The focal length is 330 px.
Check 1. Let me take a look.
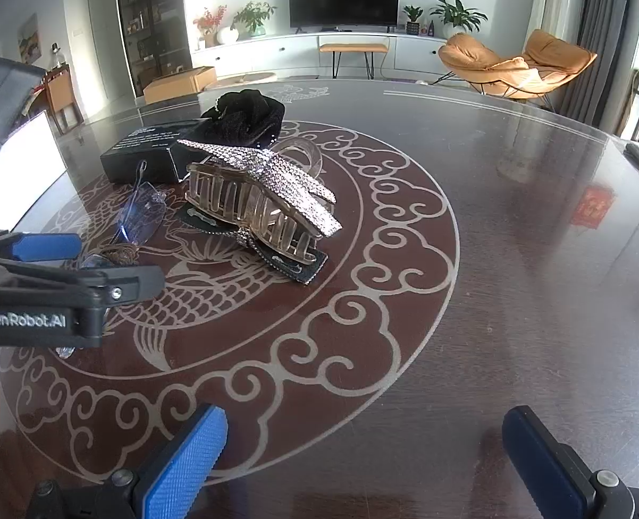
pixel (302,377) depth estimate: 11.4 cm
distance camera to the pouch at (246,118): 22.3 cm
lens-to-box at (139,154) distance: 22.3 cm
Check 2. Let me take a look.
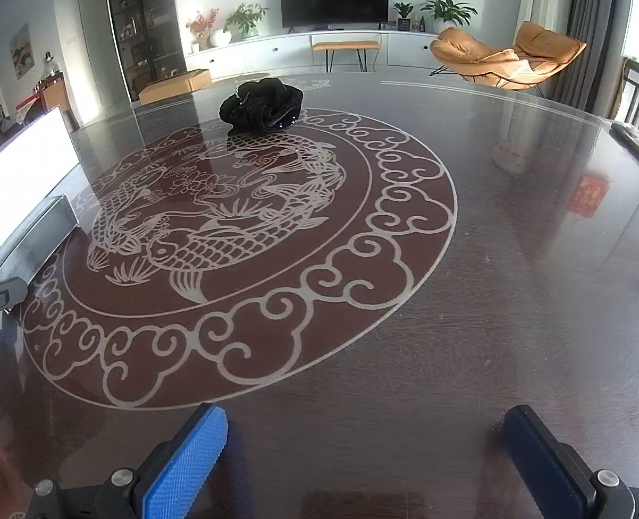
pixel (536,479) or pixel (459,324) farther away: pixel (459,324)
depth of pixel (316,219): 17.8 cm
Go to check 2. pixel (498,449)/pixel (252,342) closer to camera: pixel (498,449)
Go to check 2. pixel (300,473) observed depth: 8.8 cm
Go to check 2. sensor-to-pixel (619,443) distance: 6.9 cm
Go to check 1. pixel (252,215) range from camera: 14.4 cm
